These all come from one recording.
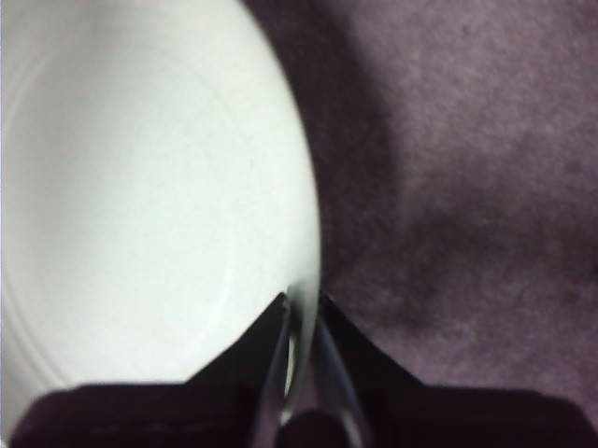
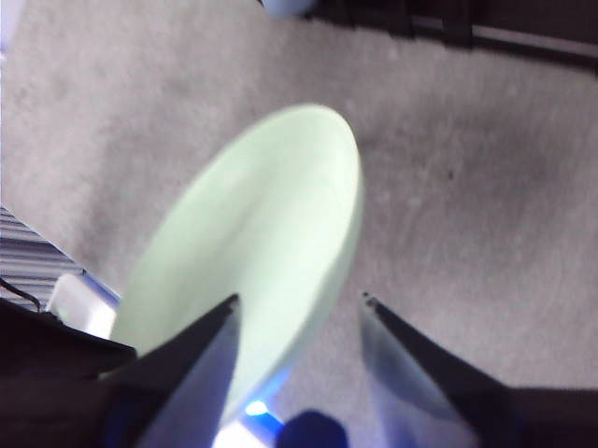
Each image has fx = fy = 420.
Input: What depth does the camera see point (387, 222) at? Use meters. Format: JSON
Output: {"answer_m": 0.357}
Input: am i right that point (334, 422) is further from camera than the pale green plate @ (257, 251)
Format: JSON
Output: {"answer": true}
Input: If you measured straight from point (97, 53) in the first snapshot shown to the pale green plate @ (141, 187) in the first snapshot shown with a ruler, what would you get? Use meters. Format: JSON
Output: {"answer_m": 0.048}
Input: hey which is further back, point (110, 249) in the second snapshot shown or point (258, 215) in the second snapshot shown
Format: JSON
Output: {"answer": "point (110, 249) in the second snapshot shown"}
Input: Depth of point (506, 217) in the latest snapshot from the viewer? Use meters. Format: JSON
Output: {"answer_m": 0.313}
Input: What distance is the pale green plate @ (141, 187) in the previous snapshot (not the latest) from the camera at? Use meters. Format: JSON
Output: {"answer_m": 0.148}
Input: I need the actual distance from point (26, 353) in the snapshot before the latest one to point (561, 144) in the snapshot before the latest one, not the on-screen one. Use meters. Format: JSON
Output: {"answer_m": 0.208}
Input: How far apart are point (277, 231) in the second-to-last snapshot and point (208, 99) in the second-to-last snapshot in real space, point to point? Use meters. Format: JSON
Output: {"answer_m": 0.048}
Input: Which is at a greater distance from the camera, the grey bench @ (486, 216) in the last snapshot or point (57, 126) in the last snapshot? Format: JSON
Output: {"answer": "point (57, 126) in the last snapshot"}
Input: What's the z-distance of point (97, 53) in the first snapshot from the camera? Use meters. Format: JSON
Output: {"answer_m": 0.145}
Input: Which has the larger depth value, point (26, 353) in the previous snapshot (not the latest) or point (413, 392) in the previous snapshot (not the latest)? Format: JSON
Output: {"answer": "point (26, 353) in the previous snapshot (not the latest)"}
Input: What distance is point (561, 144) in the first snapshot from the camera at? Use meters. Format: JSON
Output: {"answer_m": 0.107}
